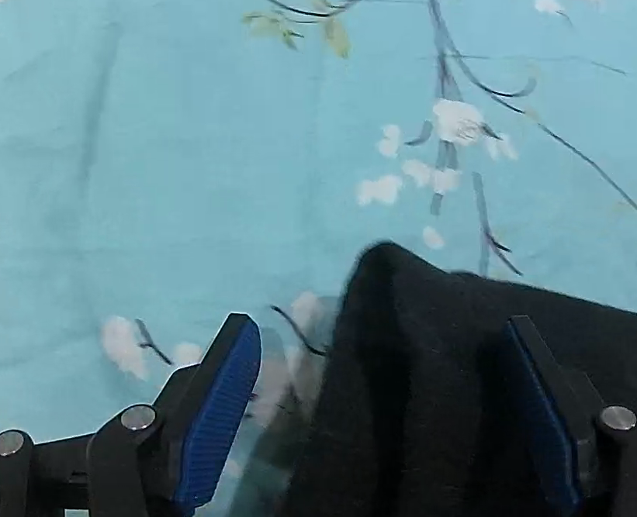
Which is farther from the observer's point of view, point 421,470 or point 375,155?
point 375,155

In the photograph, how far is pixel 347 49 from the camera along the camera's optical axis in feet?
0.587

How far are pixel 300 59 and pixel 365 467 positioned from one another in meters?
0.142

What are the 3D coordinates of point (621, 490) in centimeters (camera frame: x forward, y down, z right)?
(5.6, 3.7, 4.3)

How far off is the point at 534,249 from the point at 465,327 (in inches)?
3.07

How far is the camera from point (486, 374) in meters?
0.121

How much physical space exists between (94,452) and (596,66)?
29.9 centimetres

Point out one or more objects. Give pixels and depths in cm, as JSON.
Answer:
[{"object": "bed", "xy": [157, 82], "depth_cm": 15.1}]

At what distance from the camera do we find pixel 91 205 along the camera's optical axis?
13.5cm

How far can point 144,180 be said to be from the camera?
14.2 cm

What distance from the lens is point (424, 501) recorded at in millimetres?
114

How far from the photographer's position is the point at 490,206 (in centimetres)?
18.0

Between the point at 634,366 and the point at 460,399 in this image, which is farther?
the point at 634,366

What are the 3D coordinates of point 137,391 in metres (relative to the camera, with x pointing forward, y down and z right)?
(0.127, 0.039, -0.052)

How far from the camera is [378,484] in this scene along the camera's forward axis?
0.380 feet

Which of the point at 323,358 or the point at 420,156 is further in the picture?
the point at 420,156

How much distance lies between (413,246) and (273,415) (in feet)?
0.244

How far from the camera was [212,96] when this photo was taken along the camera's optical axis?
15.6 centimetres
